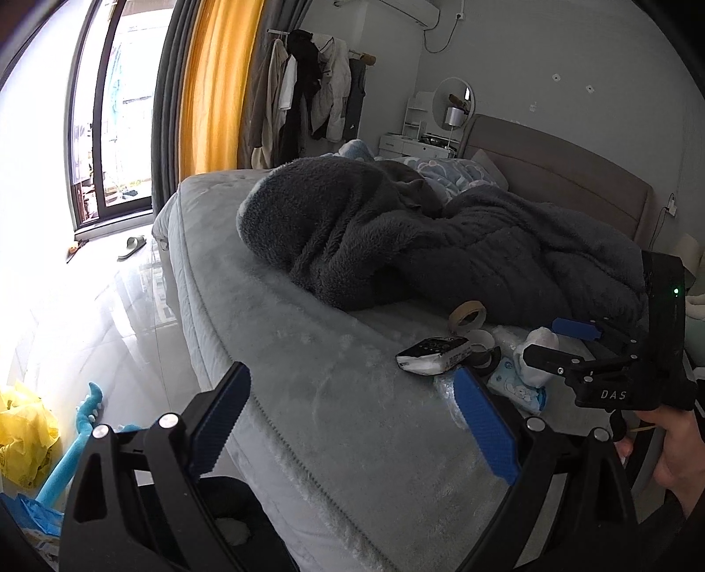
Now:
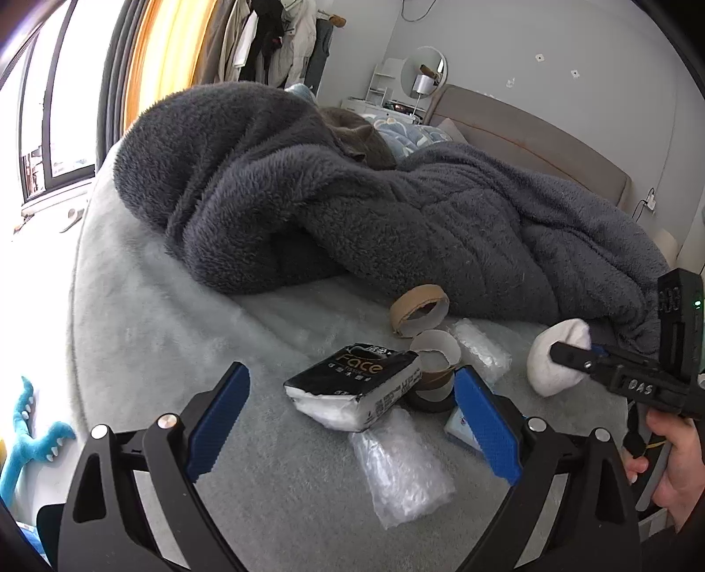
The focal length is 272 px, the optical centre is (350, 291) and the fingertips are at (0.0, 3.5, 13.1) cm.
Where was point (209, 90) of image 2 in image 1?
[318, 166]
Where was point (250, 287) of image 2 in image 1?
[359, 305]
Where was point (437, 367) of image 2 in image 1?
[480, 349]
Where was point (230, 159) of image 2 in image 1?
[343, 220]
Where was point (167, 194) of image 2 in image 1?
[296, 241]
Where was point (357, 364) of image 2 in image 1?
[434, 345]
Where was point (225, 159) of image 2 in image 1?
[339, 220]
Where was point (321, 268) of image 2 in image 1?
[402, 292]
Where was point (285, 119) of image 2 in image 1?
[371, 188]
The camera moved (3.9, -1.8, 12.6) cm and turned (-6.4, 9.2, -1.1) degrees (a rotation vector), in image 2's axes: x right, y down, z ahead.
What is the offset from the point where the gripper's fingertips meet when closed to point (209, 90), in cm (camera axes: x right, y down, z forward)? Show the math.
Match in image 1: (318, 166)
Lens distortion: too large to triangulate
Depth ≈ 17.0 cm
Right of the camera ≈ -12.7 cm
Down from the camera ≈ -18.2 cm
From the fingertips = (right, down, depth) - fingertips = (-12.7, -18.2, 17.0) - (0.0, 3.5, 13.1) = (-12.7, -21.7, 3.9) cm
Between the fingers? no
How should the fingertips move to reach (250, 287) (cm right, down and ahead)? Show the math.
Match in image 1: (359, 305)
Lens distortion: too large to triangulate
Depth ≈ 20.8 cm
Right of the camera ≈ -8.0 cm
Down from the camera ≈ -0.3 cm
From the fingertips = (right, down, depth) - fingertips = (-8.0, -0.3, 20.8) - (0.0, 3.5, 13.1) = (-8.0, -3.8, 7.7) cm
Between the fingers? no
